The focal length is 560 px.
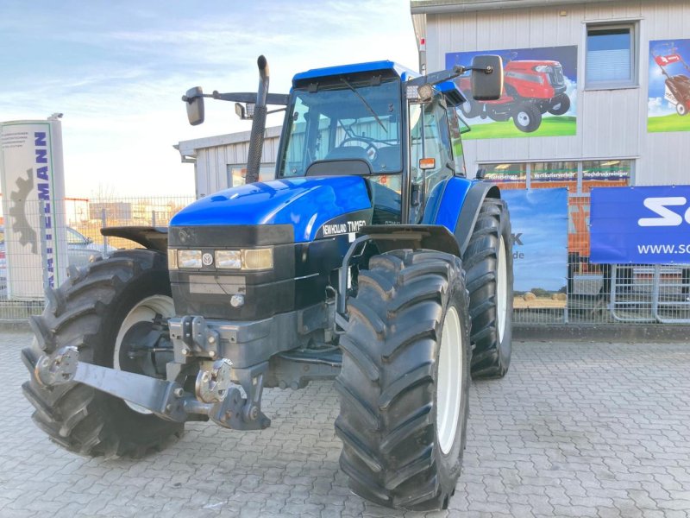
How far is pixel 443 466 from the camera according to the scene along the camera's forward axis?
107 inches

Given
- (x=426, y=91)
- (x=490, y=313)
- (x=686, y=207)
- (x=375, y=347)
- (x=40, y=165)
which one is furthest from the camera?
(x=40, y=165)

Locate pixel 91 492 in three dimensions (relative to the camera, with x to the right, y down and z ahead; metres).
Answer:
(-1.42, 1.31, 3.16)

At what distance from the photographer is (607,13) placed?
9344mm

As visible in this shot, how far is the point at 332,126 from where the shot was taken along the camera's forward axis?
402 centimetres

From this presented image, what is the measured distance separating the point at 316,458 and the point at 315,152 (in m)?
2.09

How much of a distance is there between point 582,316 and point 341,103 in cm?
429

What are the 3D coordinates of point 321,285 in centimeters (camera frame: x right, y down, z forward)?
(-14, 16, 338)

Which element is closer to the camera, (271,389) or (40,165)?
(271,389)

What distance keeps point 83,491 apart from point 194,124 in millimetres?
2563

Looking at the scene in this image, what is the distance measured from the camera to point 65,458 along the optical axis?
365 centimetres

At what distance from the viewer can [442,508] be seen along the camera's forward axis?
277 centimetres

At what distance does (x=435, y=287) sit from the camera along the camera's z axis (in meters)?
2.66

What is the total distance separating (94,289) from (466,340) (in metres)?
2.20

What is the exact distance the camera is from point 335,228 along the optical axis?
11.1ft

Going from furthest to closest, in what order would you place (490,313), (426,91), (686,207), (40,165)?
(40,165) > (686,207) > (490,313) > (426,91)

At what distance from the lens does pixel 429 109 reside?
14.2ft

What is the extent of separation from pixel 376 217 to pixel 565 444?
1926 mm

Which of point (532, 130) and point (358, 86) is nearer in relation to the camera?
point (358, 86)

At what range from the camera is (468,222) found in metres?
4.18

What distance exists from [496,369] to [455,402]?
174 centimetres

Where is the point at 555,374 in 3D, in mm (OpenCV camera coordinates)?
(1947, 1063, 5207)
